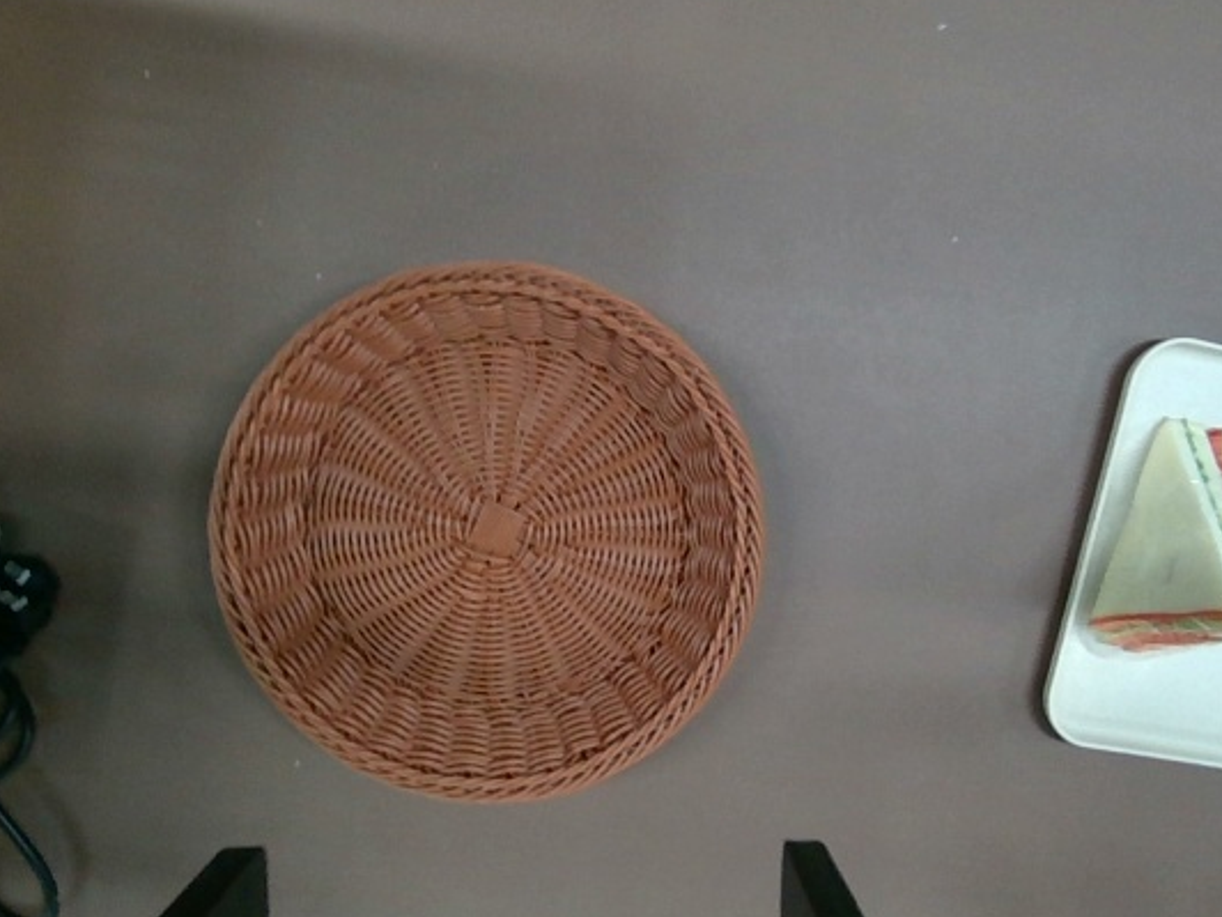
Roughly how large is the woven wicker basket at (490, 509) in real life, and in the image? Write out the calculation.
Actual size ≈ 29.0 cm
Opposite edges: (210, 532), (761, 532)
Size in pixels = 761 - 210 = 551 px
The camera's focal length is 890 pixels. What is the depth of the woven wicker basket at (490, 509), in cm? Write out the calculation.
Depth = focal length * actual size / size in pixels = 890 * 29.0 / 551 = 46.8 cm
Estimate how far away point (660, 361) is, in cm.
46.9
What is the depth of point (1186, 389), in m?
0.555
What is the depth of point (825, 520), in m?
0.547
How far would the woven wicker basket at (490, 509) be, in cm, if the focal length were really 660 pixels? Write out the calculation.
Depth = focal length * actual size / size in pixels = 660 * 29.0 / 551 = 34.7 cm
